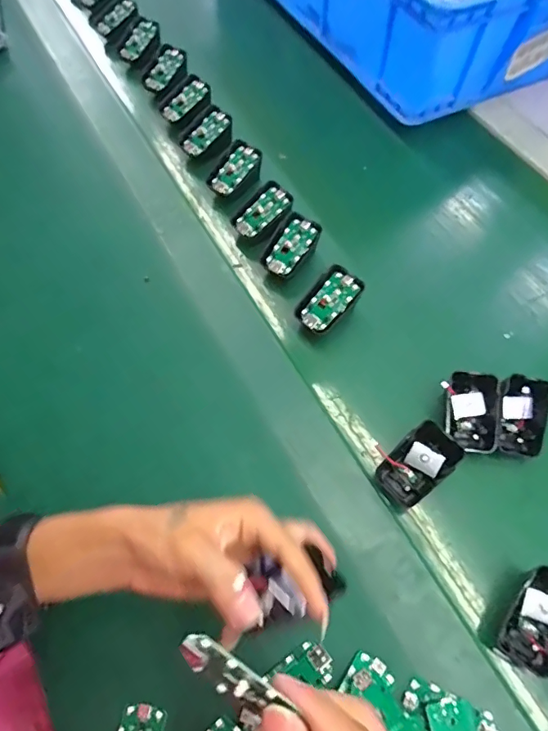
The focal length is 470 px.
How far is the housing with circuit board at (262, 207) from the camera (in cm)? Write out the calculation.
Opposite edges: (285, 190), (239, 236)
Real span ≈ 7.3 cm
Span in pixels = sqrt((285 - 239)^2 + (236 - 190)^2) = 65 px
Depth = focal length * real span / span in pixels = 470 * 7.3 / 65 = 52.8 cm
